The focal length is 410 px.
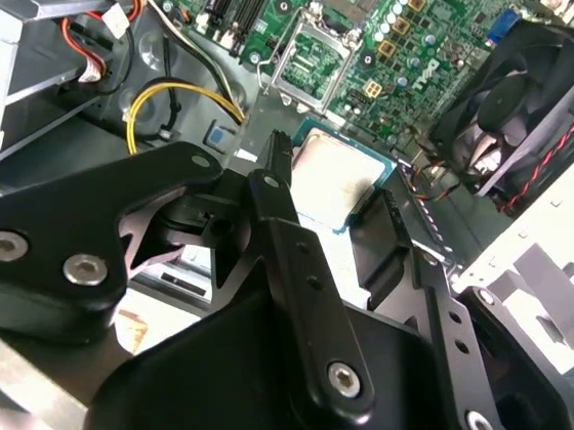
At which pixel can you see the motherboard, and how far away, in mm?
(401, 38), 302 mm

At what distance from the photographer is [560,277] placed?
1.095 ft

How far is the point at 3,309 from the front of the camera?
6.0 centimetres

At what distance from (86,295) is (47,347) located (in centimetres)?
1.0

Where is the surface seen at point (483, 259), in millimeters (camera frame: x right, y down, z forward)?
(105, 24, 215)

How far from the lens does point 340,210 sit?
6.09 inches

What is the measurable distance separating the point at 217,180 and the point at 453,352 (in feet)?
0.23

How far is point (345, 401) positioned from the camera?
2.36 inches

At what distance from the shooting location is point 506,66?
0.25 meters

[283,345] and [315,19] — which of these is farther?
[315,19]

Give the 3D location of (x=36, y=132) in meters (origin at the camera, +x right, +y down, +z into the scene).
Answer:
(-0.154, -0.051, 0.251)

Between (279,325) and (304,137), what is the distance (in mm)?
83

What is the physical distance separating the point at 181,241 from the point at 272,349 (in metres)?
0.05

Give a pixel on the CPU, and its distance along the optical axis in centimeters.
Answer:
(331, 174), 14.7 centimeters

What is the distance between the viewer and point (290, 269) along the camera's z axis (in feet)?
0.26

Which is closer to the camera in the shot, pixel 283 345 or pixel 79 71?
pixel 283 345

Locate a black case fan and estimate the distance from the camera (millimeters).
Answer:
[524, 80], 220 millimeters

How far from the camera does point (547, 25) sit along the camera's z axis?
21.9cm

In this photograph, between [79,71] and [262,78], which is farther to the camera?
[262,78]

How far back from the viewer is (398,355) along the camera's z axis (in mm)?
83
